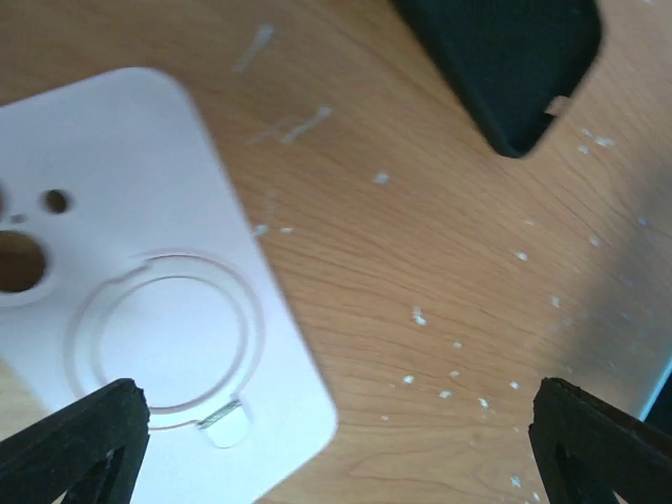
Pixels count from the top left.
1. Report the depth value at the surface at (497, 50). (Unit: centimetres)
Looks like 16.6 cm.
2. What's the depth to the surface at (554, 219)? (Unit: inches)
The depth is 8.9 in.
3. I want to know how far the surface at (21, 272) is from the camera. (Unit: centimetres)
10.5 cm.
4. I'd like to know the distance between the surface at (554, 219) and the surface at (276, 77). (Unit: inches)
I get 6.8 in.
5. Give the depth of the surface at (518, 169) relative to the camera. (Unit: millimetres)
The camera is 204 mm from the surface at (518, 169).
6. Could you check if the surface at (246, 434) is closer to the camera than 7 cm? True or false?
false
